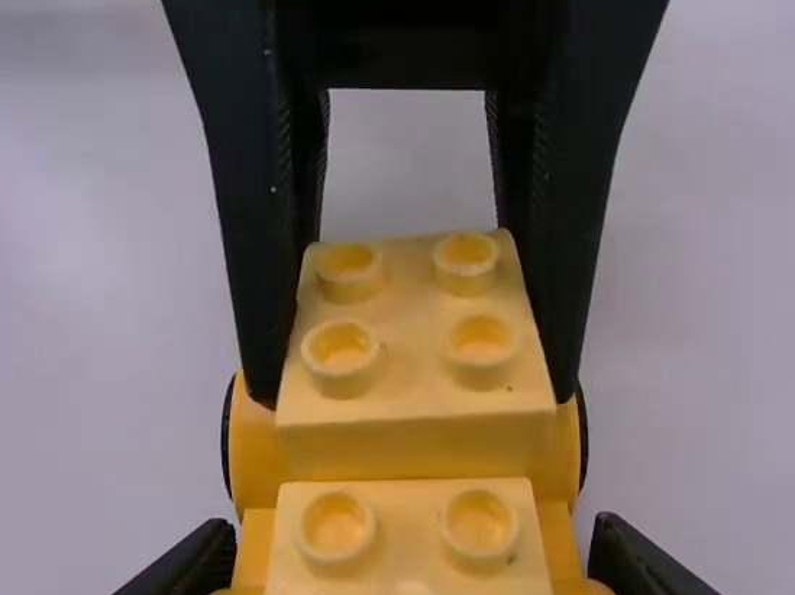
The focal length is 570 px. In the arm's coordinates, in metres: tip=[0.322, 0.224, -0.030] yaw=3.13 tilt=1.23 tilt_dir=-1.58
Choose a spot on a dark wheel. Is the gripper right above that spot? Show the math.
Dark wheel: at (223, 450)
Where the gripper would land: (411, 549)
Gap right in the image ≈ -0.030 m
Gap up in the image ≈ 0.012 m
Image right, in the arm's axes = (cos(yaw), sin(yaw)) = (cos(3.13), sin(3.13)) = (-1.000, 0.012)
Image up, in the arm's axes = (-sin(yaw), cos(yaw)) = (-0.012, -1.000)
Move = gap right × image right + gap up × image up = -0.030 × (-1.000, 0.012) + 0.012 × (-0.012, -1.000) = (0.030, -0.012) m
Target = tip + move = (0.322, 0.224) + (0.030, -0.012) = (0.352, 0.212) m
Distance to move = √(0.030² + (-0.012)²) = 0.032 m
Lined up (within 0.02 m)? 0.032 ≥ 0.02, so no
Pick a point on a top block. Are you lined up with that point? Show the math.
Top block: at (416, 355)
Where the gripper would land: (411, 549)
Gap right in the image ≈ 0.002 m
Gap up in the image ≈ 0.010 m
Image right, in the arm's axes = (cos(yaw), sin(yaw)) = (cos(3.13), sin(3.13)) = (-1.000, 0.012)
Image up, in the arm's axes = (-sin(yaw), cos(yaw)) = (-0.012, -1.000)
Move = gap right × image right + gap up × image up = 0.002 × (-1.000, 0.012) + 0.010 × (-0.012, -1.000) = (-0.002, -0.010) m
Target = tip + move = (0.322, 0.224) + (-0.002, -0.010) = (0.320, 0.214) m
Distance to move = √((-0.002)² + (-0.010)²) = 0.010 m
Lined up (within 0.02 m)? 0.010 < 0.02, so yes
